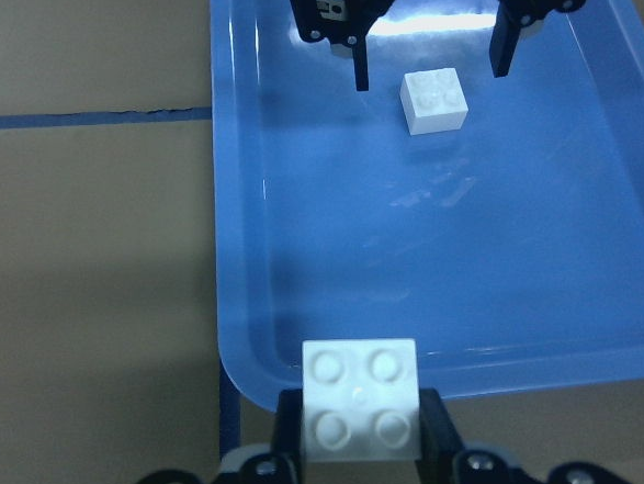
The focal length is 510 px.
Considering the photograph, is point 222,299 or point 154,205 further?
point 154,205

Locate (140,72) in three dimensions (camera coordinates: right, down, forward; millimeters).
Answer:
(-118, -111, 331)

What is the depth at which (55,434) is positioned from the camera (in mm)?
246

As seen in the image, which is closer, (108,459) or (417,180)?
(108,459)

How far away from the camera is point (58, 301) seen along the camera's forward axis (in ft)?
0.890

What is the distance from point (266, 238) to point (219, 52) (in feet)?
0.378

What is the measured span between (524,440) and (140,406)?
7.44 inches

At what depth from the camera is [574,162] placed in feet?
1.013

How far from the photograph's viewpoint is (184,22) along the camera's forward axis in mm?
349

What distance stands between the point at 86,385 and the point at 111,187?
0.372 ft

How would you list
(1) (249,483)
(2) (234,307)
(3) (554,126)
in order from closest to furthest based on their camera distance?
(1) (249,483), (2) (234,307), (3) (554,126)

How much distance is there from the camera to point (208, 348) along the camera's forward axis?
263mm

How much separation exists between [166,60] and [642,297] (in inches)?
12.60

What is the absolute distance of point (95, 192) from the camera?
297 millimetres

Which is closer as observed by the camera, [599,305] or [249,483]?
[249,483]

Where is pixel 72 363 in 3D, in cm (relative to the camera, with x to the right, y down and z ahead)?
(-12.7, 6.2, 25.9)

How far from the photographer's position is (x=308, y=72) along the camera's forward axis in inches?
13.09

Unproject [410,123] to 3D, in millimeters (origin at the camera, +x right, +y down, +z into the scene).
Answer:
(54, -72, 308)

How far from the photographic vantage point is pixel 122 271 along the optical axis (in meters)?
0.278

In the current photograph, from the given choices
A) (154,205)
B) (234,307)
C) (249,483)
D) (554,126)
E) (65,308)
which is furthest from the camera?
(554,126)

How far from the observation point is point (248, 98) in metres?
0.308

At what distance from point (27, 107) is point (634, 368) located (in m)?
0.366

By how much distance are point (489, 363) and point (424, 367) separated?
0.029 meters
